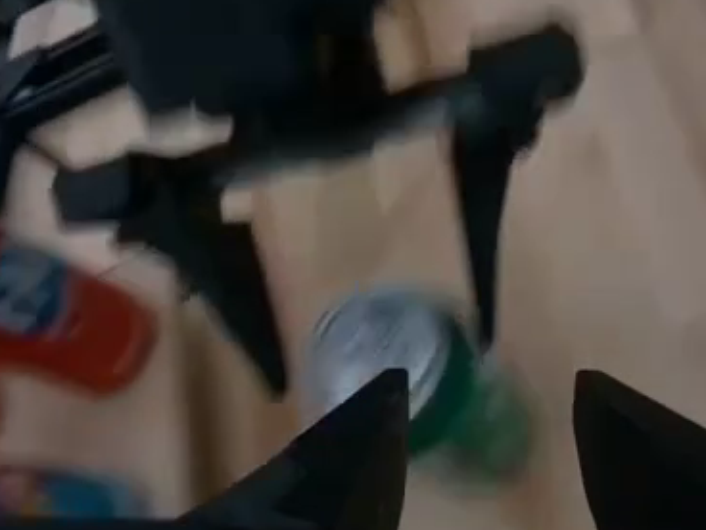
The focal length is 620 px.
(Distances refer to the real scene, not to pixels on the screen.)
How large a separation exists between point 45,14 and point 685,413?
27.80 inches

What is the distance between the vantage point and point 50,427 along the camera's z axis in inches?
14.49

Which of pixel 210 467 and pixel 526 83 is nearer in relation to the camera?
pixel 526 83

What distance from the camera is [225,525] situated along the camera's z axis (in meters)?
0.06

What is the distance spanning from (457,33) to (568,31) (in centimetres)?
27.0

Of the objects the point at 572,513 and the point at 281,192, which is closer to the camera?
the point at 572,513

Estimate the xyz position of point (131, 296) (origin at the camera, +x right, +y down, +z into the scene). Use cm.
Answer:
(-11.9, 1.8, 35.7)

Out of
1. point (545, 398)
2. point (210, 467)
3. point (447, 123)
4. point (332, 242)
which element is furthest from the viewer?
point (332, 242)

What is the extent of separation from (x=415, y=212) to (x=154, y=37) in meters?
0.24

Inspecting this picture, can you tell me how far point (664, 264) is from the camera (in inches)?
11.56

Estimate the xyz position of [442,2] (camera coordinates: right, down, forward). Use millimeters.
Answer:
(65, -187, 448)

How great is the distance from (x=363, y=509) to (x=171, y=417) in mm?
286

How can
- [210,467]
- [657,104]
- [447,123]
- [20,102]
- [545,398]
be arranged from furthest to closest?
1. [20,102]
2. [210,467]
3. [657,104]
4. [545,398]
5. [447,123]

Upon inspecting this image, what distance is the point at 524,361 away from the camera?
0.30m

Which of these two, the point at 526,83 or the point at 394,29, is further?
the point at 394,29

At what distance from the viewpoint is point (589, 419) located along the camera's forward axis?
92mm

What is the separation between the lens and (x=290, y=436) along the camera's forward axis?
34.8cm

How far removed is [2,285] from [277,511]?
0.883ft

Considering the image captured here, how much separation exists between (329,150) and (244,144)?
0.03 m

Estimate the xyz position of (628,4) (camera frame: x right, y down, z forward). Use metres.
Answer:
(0.171, -0.162, 0.373)

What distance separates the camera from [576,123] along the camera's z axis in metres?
0.35

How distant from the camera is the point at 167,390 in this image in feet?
1.12

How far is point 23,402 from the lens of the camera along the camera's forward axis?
387 millimetres
